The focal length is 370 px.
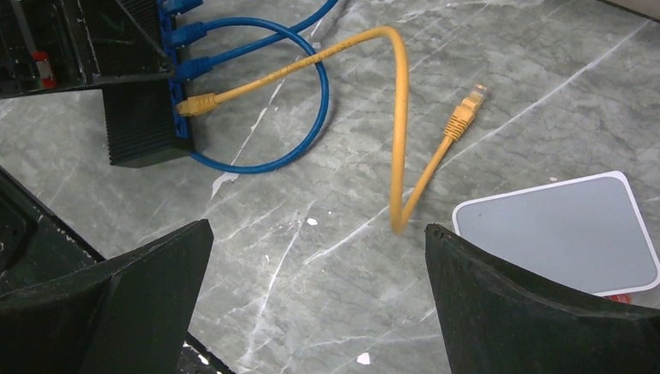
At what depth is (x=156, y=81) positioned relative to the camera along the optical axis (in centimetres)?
29.5

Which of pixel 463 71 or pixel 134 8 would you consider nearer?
pixel 463 71

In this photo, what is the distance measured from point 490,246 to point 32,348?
0.23m

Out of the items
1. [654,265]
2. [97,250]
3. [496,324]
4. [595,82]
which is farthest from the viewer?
[97,250]

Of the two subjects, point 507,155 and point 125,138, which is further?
point 125,138

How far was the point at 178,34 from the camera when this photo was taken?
294mm

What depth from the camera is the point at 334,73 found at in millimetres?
293

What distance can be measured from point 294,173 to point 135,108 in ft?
0.46

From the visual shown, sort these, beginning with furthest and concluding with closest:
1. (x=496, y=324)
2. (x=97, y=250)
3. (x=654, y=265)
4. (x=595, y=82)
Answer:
(x=97, y=250)
(x=595, y=82)
(x=654, y=265)
(x=496, y=324)

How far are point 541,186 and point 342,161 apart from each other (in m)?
0.14

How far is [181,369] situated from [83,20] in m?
0.26

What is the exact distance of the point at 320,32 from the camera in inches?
11.80

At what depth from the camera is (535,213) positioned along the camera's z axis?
228 mm

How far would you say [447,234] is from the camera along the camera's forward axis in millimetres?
126

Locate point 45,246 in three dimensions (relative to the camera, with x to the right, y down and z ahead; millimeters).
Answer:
(-268, 56, 345)

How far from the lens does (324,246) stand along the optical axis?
28.2cm

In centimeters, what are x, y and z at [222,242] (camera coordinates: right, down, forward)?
(-8.8, 4.5, 30.2)

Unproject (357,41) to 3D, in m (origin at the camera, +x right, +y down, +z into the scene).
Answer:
(0.020, -0.105, 0.267)

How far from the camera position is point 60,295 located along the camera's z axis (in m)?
0.07

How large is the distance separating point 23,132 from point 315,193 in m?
0.31

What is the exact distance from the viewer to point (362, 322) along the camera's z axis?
269 millimetres

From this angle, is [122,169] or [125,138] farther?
[122,169]
